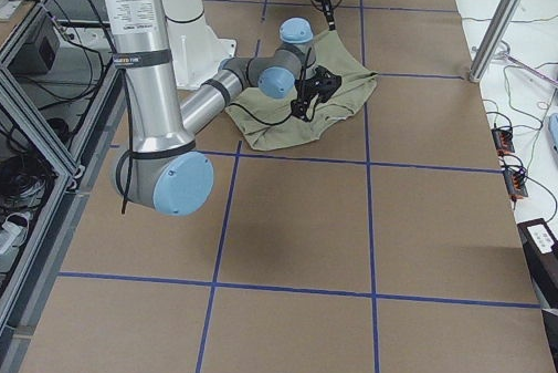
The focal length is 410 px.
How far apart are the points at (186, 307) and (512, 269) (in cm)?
82.5
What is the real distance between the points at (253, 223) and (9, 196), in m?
1.513
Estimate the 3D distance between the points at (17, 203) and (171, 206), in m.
1.695
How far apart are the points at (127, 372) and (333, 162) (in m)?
0.756
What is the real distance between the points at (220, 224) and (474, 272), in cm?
67.5
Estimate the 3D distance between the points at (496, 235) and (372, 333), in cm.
43.9
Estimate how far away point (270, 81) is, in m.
0.931
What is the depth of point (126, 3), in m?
0.608
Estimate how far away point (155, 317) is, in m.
0.977
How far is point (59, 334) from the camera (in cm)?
95.3
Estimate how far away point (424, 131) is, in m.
1.310
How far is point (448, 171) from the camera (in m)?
1.225
